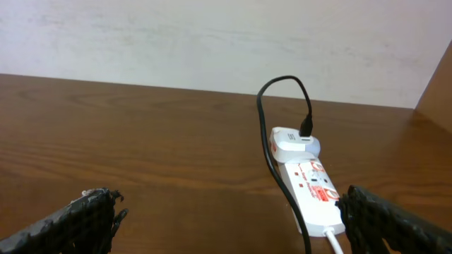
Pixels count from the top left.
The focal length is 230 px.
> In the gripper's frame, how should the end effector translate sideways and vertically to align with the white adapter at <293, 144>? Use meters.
Right: 0.102 m / down: 0.096 m.
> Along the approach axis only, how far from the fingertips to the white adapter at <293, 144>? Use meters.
0.229 m.
